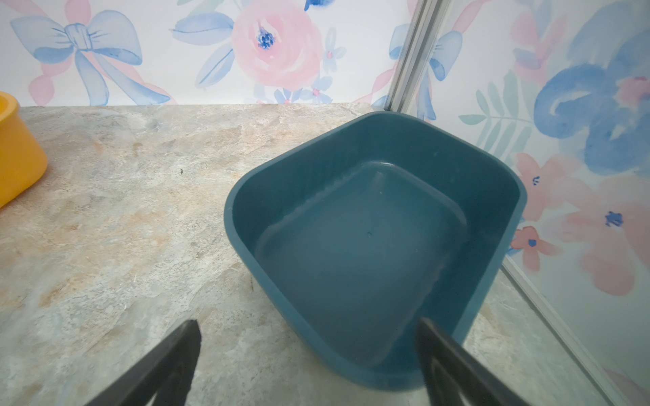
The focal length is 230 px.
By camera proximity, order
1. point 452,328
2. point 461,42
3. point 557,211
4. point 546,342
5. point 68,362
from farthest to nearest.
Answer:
point 461,42, point 557,211, point 546,342, point 68,362, point 452,328

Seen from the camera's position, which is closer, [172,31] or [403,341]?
[403,341]

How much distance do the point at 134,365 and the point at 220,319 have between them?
0.106 metres

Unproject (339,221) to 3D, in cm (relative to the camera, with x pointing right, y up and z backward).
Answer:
(3.1, -1.8, -23.7)

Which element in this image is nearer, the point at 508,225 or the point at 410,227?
the point at 508,225

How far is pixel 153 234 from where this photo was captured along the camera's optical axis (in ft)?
0.687

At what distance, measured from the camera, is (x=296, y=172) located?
0.697ft

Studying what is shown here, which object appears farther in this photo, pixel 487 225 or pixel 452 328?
pixel 487 225

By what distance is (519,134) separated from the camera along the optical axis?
26.8 cm

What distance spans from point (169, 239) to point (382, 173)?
0.802ft

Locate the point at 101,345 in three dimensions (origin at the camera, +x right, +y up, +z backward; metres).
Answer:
(-0.139, -0.090, -0.152)

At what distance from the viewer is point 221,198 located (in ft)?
0.806

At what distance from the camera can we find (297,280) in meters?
0.193

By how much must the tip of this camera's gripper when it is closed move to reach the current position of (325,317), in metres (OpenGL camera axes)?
(0.014, -0.033, -0.082)

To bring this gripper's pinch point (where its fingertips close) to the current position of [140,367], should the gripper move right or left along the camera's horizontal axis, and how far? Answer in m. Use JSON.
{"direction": "left", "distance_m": 0.049}

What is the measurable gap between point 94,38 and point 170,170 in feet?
0.760

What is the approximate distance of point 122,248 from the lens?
19.7cm

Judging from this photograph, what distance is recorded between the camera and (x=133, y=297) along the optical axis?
0.568 feet

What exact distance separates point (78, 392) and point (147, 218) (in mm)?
127

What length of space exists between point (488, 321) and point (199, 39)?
0.474m

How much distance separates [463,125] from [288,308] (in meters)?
0.363

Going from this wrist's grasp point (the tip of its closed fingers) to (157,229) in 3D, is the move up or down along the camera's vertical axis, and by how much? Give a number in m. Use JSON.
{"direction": "up", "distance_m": 0.028}

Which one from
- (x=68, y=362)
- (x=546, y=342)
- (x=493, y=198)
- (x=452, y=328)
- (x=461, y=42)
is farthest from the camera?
(x=461, y=42)

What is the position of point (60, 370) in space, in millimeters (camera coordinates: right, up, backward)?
(-155, -98, -142)

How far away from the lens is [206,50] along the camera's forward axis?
13.85 inches

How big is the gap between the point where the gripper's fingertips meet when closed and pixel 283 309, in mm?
23

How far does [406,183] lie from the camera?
28.2 cm
